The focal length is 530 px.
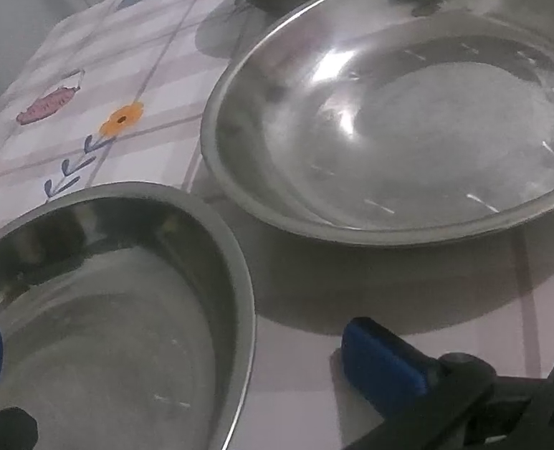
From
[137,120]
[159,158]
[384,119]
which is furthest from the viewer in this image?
[137,120]

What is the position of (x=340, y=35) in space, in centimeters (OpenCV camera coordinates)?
(3.7, -10.0, 27.2)

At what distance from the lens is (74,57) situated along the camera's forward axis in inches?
19.77

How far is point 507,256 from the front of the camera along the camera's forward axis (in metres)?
0.17

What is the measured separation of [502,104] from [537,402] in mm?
166

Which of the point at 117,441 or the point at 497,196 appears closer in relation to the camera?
the point at 117,441

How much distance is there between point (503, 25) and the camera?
23.6 centimetres

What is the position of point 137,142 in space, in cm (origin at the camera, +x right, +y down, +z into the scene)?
(-8.4, -5.1, 31.5)

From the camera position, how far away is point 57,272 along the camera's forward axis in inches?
7.87

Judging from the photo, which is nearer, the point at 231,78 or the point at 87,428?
the point at 87,428

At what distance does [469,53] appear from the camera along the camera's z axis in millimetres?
243

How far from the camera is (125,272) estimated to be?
0.19m

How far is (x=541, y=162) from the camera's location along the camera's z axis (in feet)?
0.60

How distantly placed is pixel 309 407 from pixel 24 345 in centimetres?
11.4

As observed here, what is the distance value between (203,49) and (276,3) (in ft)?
0.23

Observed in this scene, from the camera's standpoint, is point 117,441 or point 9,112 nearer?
point 117,441

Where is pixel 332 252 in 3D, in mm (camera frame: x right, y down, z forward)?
(20, 10, 196)

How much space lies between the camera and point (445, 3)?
25.6cm

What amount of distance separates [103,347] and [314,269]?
3.14 inches

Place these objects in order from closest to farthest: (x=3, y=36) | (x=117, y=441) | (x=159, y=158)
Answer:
(x=117, y=441)
(x=159, y=158)
(x=3, y=36)

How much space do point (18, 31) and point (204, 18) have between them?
1319 millimetres

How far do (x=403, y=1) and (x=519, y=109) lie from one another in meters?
0.10

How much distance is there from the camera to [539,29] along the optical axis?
22.0 centimetres
